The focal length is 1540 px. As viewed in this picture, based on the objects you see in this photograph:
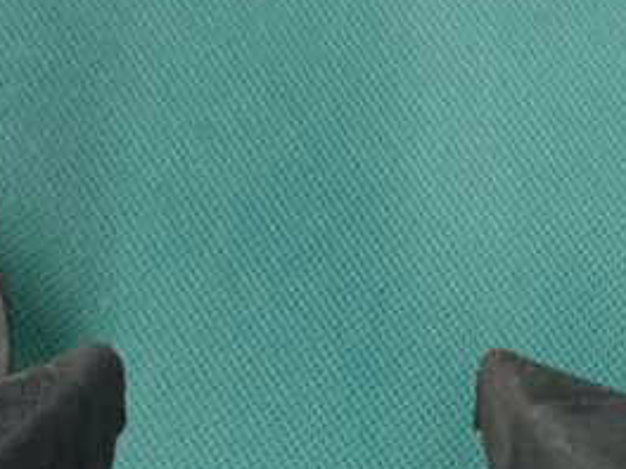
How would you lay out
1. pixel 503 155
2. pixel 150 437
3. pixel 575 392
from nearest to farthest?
1. pixel 575 392
2. pixel 150 437
3. pixel 503 155

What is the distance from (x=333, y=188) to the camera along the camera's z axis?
0.262 m

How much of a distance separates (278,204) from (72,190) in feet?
0.112

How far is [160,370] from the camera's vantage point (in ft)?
0.816

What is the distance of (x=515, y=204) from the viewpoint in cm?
26.5

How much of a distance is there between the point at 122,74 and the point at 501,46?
0.218 feet

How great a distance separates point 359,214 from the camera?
261 mm

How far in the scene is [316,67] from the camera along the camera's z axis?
0.879ft

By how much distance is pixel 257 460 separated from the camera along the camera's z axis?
0.247 m

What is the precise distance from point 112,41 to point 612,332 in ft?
0.322

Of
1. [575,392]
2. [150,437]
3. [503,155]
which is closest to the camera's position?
[575,392]

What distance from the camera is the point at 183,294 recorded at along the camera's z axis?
25.3cm

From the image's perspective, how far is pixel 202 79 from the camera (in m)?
0.264

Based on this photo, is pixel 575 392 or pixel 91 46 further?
pixel 91 46

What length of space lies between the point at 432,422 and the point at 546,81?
65 mm

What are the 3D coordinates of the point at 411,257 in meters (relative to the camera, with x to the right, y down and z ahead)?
(0.017, 0.004, 0.261)

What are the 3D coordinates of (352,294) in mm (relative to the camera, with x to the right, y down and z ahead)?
(7, 10, 257)

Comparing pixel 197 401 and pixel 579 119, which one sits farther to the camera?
pixel 579 119

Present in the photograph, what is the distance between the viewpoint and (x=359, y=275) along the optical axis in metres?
0.258

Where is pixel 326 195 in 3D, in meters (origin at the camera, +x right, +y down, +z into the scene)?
(0.002, -0.007, 0.261)

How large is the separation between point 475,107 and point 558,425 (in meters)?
0.149

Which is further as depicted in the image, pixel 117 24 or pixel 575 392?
pixel 117 24

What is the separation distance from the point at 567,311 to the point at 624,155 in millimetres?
31
